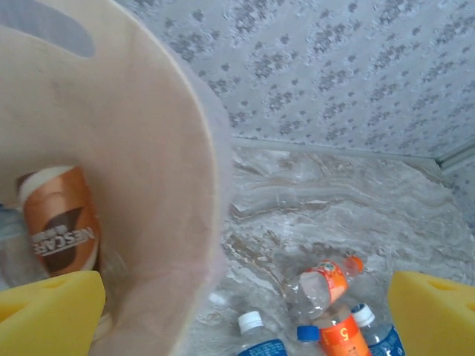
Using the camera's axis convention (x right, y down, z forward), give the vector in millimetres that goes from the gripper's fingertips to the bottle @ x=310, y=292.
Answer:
(95, 124, 310)
